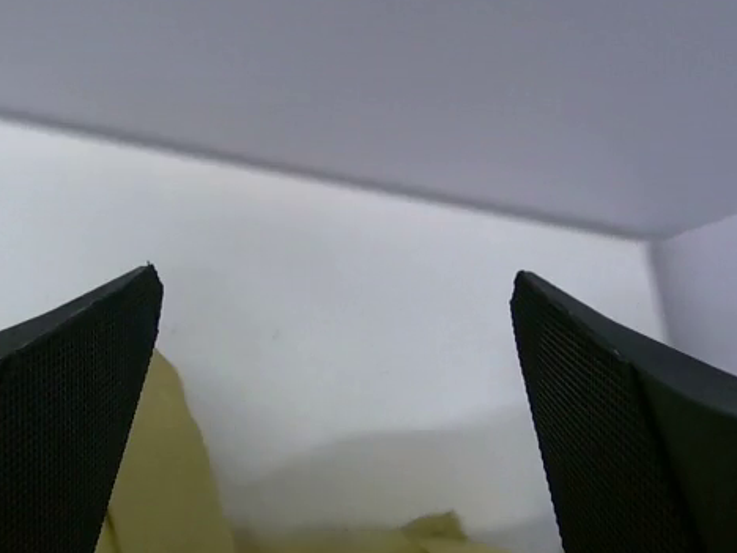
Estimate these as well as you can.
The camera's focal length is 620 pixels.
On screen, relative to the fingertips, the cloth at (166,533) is lower.
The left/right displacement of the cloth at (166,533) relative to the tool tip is 11.6 cm to the left.
